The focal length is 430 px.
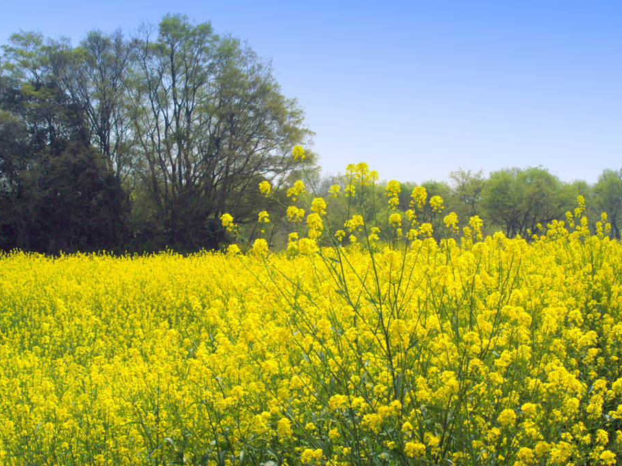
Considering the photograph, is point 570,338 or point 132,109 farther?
point 132,109

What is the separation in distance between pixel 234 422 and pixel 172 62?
81.3ft

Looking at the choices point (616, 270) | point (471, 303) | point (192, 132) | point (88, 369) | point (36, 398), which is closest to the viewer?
point (471, 303)

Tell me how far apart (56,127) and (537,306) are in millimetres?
25651

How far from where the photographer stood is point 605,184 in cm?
4208

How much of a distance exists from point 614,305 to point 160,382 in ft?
14.6

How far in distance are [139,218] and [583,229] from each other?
21101 mm

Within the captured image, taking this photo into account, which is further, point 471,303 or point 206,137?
point 206,137

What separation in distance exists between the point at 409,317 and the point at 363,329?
1.57 meters

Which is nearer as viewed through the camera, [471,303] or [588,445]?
[471,303]

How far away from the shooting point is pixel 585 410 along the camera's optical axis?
245 centimetres

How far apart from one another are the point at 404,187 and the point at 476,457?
46.6 m

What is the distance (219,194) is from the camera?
75.6ft

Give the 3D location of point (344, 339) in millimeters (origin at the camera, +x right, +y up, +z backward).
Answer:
(213, -678, -2715)

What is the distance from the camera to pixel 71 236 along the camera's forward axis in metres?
22.0

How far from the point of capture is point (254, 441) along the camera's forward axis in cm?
241

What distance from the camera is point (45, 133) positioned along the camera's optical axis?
2274 centimetres

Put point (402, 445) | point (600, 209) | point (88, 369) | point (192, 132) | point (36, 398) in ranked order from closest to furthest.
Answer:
point (402, 445) → point (36, 398) → point (88, 369) → point (192, 132) → point (600, 209)

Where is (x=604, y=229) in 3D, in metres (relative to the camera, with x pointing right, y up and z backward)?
(5.01, 0.06, -7.41)

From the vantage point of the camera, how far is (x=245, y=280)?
7590mm

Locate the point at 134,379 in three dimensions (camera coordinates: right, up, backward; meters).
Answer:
(-1.41, -1.17, -3.36)

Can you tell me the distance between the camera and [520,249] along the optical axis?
307 centimetres

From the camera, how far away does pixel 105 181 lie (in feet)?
74.4
